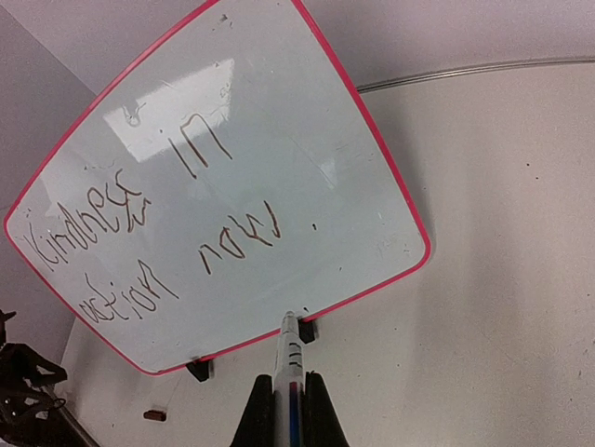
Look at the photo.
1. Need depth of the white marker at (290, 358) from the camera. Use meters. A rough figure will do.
Looks like 0.11 m.
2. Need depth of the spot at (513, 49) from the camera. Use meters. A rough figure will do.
Looks like 0.39 m.
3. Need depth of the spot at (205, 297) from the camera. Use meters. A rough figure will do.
Looks like 0.32 m.
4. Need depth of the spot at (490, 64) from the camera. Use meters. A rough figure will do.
Looks like 0.42 m.
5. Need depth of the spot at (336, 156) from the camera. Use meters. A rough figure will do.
Looks like 0.24 m.
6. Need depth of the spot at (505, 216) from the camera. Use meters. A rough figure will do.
Looks like 0.30 m.
